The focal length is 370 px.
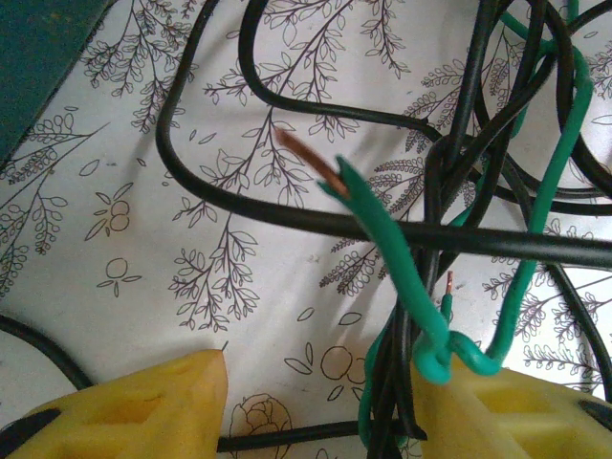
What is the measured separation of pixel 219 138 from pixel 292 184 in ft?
0.085

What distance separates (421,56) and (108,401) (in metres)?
0.128

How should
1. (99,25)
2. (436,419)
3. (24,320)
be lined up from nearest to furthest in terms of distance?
1. (436,419)
2. (24,320)
3. (99,25)

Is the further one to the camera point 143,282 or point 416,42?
point 416,42

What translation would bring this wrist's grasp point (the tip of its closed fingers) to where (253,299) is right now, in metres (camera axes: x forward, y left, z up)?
(0.007, 0.017, 0.016)

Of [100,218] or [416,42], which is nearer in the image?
[100,218]

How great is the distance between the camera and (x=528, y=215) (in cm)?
10.7

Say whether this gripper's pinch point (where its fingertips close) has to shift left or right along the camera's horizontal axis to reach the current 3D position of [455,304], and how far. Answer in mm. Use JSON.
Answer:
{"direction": "right", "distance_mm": 39}

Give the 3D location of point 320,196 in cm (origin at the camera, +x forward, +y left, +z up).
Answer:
(10.8, -0.3, 1.0)

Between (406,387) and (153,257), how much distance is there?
7.2 cm

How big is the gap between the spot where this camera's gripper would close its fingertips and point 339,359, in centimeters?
0.8

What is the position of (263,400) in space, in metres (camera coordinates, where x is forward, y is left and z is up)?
(0.095, 0.012, -0.044)

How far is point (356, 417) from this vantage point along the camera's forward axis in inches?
3.76

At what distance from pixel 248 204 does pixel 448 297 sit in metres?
0.068

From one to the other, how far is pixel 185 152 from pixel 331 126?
0.044 metres

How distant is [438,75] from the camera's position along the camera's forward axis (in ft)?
0.396

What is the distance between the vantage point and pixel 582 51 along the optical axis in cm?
12.7

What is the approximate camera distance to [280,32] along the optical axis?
120 millimetres

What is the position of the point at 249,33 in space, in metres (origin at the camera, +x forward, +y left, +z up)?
(0.114, 0.019, 0.061)

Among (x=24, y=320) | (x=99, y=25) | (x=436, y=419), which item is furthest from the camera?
(x=99, y=25)

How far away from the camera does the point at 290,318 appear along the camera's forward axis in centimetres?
10.0

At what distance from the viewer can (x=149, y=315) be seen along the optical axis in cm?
9.8

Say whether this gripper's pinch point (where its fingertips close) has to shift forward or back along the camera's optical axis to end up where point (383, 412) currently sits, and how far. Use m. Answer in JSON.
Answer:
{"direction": "back", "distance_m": 0.017}

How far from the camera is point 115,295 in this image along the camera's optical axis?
0.098 m

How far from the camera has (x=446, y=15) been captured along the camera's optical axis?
126mm
